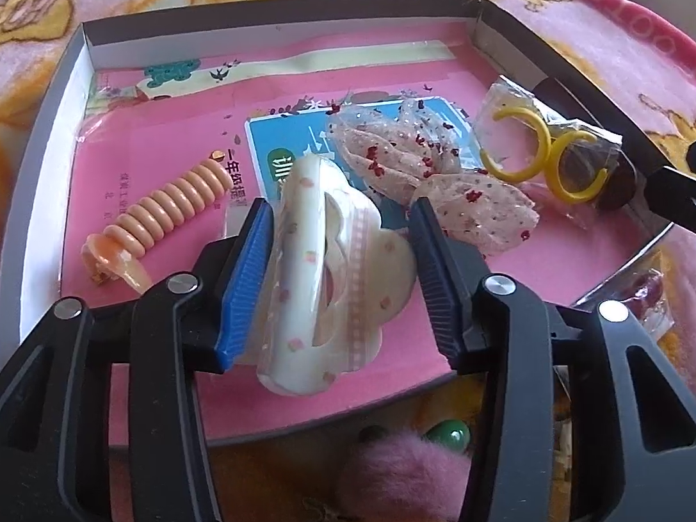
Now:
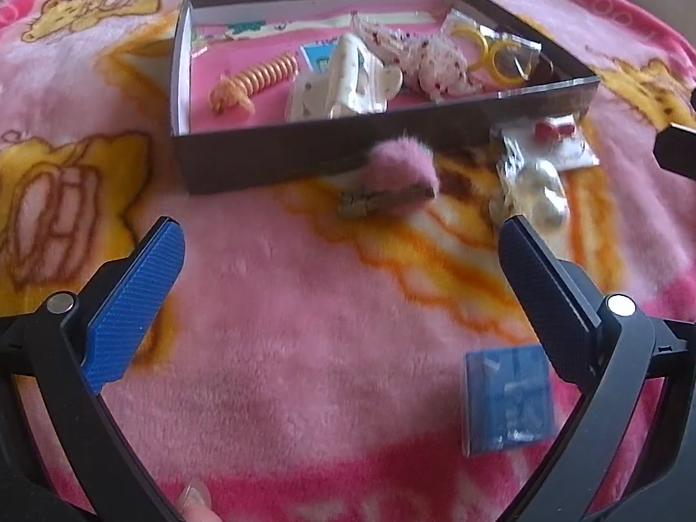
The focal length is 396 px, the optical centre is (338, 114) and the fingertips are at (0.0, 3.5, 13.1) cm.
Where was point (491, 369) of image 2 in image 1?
out of view
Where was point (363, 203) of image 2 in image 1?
out of view
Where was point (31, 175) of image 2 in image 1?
out of view
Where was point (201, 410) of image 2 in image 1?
out of view
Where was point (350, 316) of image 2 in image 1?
out of view
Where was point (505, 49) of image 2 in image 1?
[574, 145]
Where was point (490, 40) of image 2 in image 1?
[554, 129]
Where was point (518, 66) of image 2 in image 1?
[591, 171]
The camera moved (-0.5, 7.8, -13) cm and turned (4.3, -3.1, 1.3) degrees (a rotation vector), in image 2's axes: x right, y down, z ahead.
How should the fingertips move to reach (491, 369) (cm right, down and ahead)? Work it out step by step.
In image 1: out of view, so can't triangulate
Depth ≈ 11.1 cm
Right of the camera ≈ 5.4 cm
Down from the camera ≈ 9.0 cm
From the fingertips = (right, down, depth) - fingertips = (5.4, 9.0, 11.1) - (0.0, 3.5, 13.1) = (5.4, 5.5, -2.0) cm
Between the fingers? no
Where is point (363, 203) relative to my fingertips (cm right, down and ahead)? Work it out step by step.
In image 1: out of view, so can't triangulate
Depth ≈ 18.8 cm
Right of the camera = (x - centre x) × depth / focal length = (363 - 338) × 18.8 / 396 = 1.2 cm
Down from the camera = (y - centre y) × depth / focal length = (203 - 114) × 18.8 / 396 = 4.2 cm
From the fingertips = (right, down, depth) - fingertips = (1.2, 4.2, 18.8) - (0.0, 3.5, 13.1) = (1.2, 0.7, 5.7) cm
Between the fingers? no
